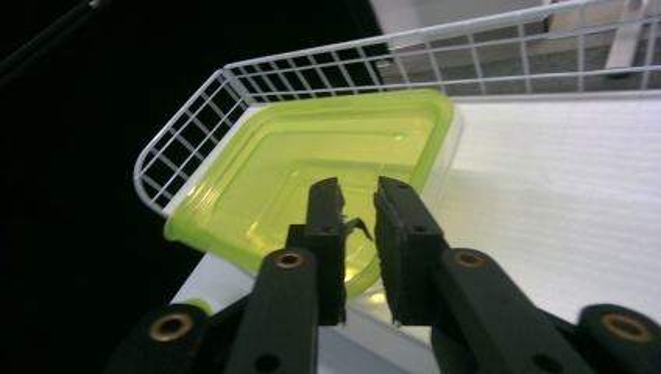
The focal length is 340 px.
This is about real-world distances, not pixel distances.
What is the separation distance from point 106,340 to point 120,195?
19.85 inches

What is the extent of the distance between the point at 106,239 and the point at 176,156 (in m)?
0.36

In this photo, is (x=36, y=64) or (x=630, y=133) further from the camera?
(x=36, y=64)

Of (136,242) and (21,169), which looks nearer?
(21,169)

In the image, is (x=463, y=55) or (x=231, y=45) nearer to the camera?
(x=231, y=45)

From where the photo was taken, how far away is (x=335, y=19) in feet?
5.20

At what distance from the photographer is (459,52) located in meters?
1.69

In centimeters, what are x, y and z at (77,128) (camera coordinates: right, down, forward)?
(-74.3, -17.1, 98.9)

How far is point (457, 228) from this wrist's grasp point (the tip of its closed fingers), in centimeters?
7.6

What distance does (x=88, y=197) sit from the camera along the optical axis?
3.454 feet

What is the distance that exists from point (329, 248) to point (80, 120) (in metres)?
1.19

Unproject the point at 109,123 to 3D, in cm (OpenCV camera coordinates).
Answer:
(-68.6, -19.6, 105.0)

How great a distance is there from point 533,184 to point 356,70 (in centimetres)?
148.3

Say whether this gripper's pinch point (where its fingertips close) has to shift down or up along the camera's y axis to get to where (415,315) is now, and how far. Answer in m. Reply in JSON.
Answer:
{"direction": "down", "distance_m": 0.024}

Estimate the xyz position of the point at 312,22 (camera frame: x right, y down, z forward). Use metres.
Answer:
(-0.076, -0.725, 1.493)

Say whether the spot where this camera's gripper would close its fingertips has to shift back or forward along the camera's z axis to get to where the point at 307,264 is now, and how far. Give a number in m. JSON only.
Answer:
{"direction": "back", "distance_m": 0.041}

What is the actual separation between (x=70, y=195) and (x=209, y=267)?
2.438 ft

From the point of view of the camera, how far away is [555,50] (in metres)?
1.39

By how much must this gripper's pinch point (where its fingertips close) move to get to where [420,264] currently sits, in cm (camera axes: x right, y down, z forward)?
(1.1, 1.1, -3.7)

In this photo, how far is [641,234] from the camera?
12.8 cm

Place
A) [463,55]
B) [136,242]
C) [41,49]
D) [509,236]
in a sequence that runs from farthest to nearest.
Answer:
[463,55]
[136,242]
[41,49]
[509,236]

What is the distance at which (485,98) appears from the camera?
0.21m

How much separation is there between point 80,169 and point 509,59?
169.4 cm

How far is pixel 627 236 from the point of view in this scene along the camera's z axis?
12.9 centimetres

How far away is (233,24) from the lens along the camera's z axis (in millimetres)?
1274

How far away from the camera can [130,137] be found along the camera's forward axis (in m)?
1.10

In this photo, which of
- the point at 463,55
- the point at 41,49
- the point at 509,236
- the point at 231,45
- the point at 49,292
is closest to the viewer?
the point at 509,236
